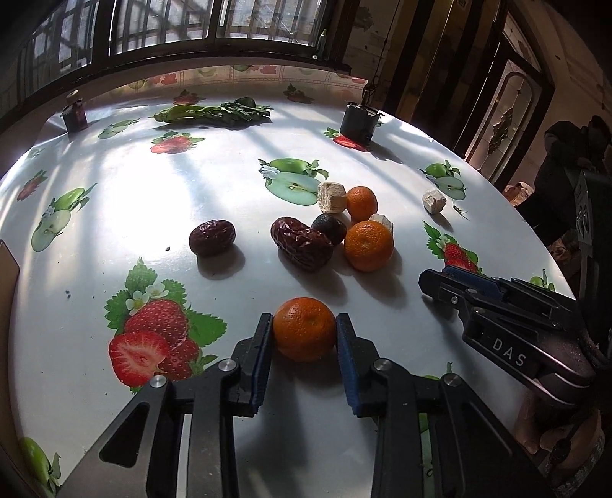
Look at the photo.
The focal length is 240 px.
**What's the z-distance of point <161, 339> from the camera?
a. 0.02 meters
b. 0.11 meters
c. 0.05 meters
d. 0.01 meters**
b.

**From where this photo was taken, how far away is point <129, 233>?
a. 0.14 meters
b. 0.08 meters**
a.

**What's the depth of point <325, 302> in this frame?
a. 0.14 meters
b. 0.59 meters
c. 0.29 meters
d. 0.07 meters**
a.

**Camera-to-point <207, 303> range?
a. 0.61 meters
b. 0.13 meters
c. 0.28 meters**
b.

